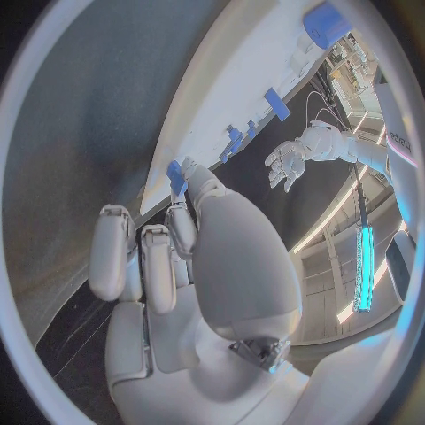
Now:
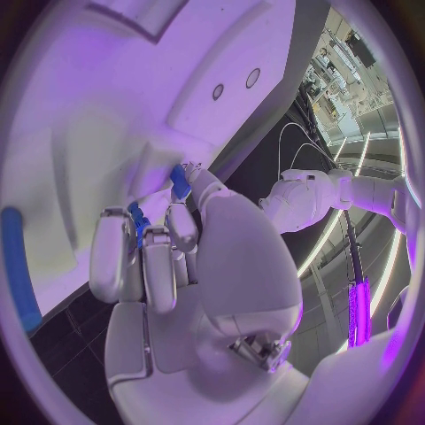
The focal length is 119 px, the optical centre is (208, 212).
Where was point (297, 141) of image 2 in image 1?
[317, 107]
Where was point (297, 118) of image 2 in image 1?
[318, 85]
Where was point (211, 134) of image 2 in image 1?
[280, 96]
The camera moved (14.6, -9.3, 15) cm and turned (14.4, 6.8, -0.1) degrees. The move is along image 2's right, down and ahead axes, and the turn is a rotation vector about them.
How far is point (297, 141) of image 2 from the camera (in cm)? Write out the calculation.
Same point in image 1: (317, 107)
Lens distortion: too large to triangulate
Depth by eye ≈ 54.5 cm
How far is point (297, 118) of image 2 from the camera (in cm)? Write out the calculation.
Same point in image 1: (318, 85)
Lens distortion: too large to triangulate
Depth by eye ≈ 48.1 cm
